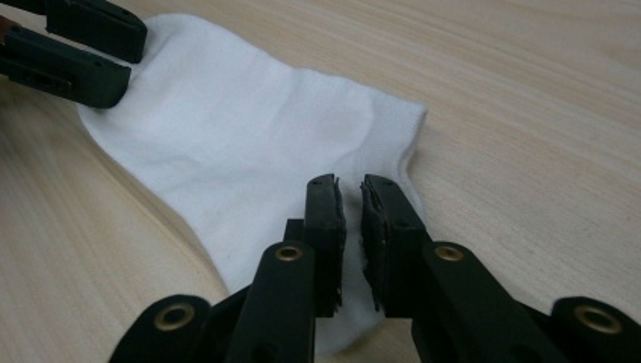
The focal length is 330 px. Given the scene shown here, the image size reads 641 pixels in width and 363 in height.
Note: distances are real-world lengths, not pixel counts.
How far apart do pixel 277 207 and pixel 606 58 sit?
0.144 m

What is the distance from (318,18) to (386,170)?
0.368ft

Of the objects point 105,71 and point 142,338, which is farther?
point 105,71

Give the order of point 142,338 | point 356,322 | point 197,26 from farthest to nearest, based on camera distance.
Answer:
point 197,26 → point 356,322 → point 142,338

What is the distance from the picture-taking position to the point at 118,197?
5.58 inches

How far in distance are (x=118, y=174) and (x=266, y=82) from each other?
0.079 meters

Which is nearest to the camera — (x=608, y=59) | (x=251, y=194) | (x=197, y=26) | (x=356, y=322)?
(x=356, y=322)

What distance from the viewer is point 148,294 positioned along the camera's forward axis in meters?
0.120

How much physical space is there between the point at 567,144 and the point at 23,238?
0.729 ft

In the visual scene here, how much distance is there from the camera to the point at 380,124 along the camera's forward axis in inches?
4.21

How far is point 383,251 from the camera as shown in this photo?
74 mm

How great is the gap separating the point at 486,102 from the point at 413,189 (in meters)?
0.054

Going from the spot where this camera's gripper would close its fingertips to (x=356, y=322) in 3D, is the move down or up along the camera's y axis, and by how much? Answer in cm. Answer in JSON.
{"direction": "down", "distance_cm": 2.9}

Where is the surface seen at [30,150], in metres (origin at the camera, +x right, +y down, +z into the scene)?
(-0.146, -0.015, 0.165)

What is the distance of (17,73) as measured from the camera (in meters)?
0.128

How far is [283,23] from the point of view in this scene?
0.175m

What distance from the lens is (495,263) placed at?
105mm

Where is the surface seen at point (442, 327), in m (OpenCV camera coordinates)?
(0.022, 0.027, 0.060)

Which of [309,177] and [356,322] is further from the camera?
[309,177]

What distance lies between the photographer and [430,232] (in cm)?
11.3

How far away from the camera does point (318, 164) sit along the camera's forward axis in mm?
110

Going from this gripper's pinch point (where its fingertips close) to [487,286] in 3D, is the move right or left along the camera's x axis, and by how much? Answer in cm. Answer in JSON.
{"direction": "right", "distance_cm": 2.2}

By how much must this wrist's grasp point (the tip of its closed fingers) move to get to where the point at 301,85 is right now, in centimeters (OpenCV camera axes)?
(-1.6, -4.5, 2.0)

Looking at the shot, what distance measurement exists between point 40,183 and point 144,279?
3.18 inches

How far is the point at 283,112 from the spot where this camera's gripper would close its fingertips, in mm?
44

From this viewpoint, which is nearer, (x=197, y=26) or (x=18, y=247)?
(x=18, y=247)

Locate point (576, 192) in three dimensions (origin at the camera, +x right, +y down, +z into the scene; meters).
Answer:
(0.087, 0.004, 0.110)
